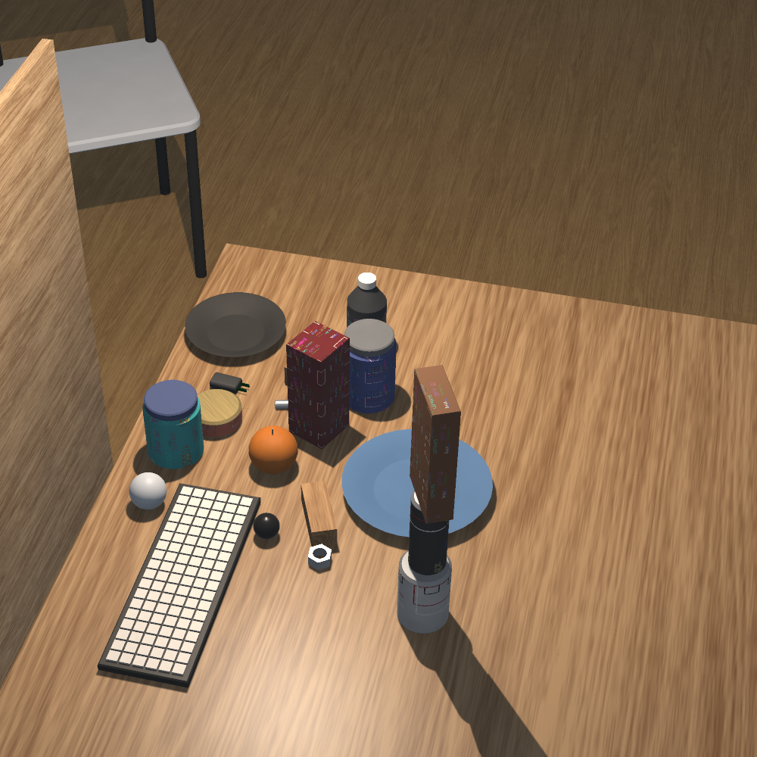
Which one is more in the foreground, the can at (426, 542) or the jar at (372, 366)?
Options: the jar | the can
the can
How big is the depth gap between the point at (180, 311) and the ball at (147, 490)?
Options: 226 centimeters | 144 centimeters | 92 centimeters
144 centimeters
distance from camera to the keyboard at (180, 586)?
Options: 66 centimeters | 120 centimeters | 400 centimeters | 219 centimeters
219 centimeters
